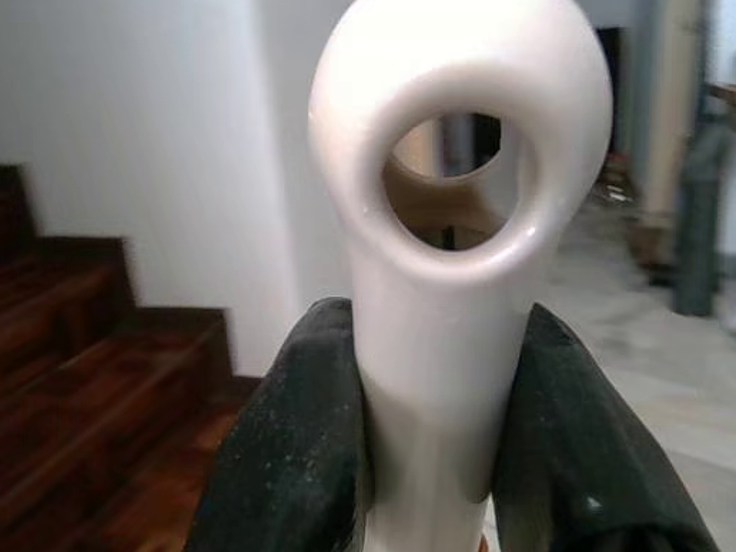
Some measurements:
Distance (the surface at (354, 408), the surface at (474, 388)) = 0.5 inches
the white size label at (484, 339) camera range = can't see any white size label
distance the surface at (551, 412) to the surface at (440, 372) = 0.6 inches
